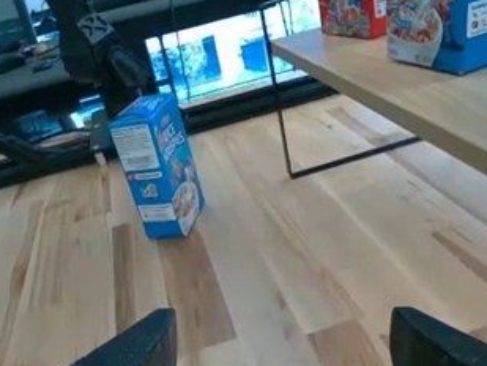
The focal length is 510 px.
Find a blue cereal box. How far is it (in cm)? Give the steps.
Position in the image: (145, 128)
Opposite edges: (139, 99), (175, 236)
Size in the image = √((175 - 139)² + (236 - 99)²) = 142 px
Actual size ≈ 13.2 cm
Distance from the camera = focal length · actual size / size in the image = 510 · 13.2 / 142 = 47.4 cm
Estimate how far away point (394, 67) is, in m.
0.339
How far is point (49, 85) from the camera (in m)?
1.043
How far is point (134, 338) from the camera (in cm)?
9.0
